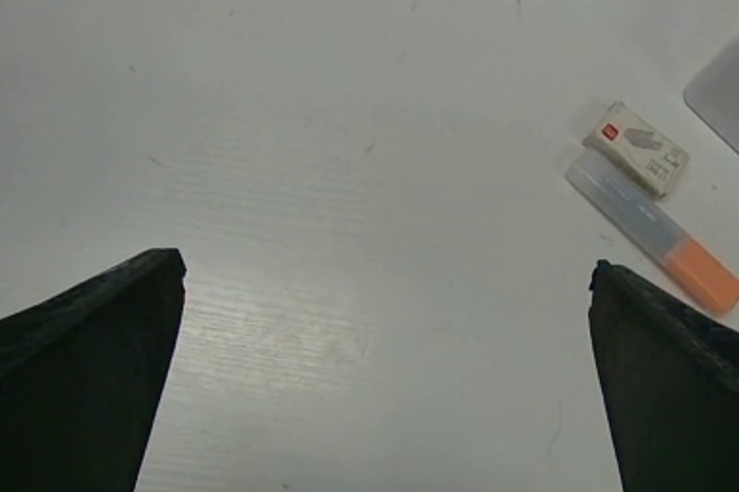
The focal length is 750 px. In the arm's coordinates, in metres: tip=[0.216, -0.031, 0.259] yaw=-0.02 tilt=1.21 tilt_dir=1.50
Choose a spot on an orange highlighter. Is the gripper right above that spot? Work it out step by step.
Orange highlighter: at (610, 191)
Going straight down, the gripper lands at: (329, 377)
Gap right in the image ≈ 0.152 m
Gap up in the image ≈ 0.103 m
Image right, in the arm's axes = (cos(yaw), sin(yaw)) = (cos(-0.02), sin(-0.02)) = (1.000, -0.020)
Image up, in the arm's axes = (-sin(yaw), cos(yaw)) = (0.020, 1.000)
Move = gap right * image right + gap up * image up = 0.152 * (1.000, -0.020) + 0.103 * (0.020, 1.000) = (0.154, 0.100) m
Target = tip + move = (0.216, -0.031) + (0.154, 0.100) = (0.370, 0.069) m
Length of the move = sqrt(0.154^2 + 0.100^2) = 0.184 m
Lined up (within 0.02 m)? 0.184 >= 0.02, so no
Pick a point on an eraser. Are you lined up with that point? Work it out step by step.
Eraser: at (627, 140)
Going straight down, the gripper lands at: (329, 377)
Gap right in the image ≈ 0.162 m
Gap up in the image ≈ 0.133 m
Image right, in the arm's axes = (cos(yaw), sin(yaw)) = (cos(-0.02), sin(-0.02)) = (1.000, -0.020)
Image up, in the arm's axes = (-sin(yaw), cos(yaw)) = (0.020, 1.000)
Move = gap right * image right + gap up * image up = 0.162 * (1.000, -0.020) + 0.133 * (0.020, 1.000) = (0.165, 0.130) m
Target = tip + move = (0.216, -0.031) + (0.165, 0.130) = (0.381, 0.099) m
Length of the move = sqrt(0.165^2 + 0.130^2) = 0.210 m
Lined up (within 0.02 m)? 0.210 >= 0.02, so no
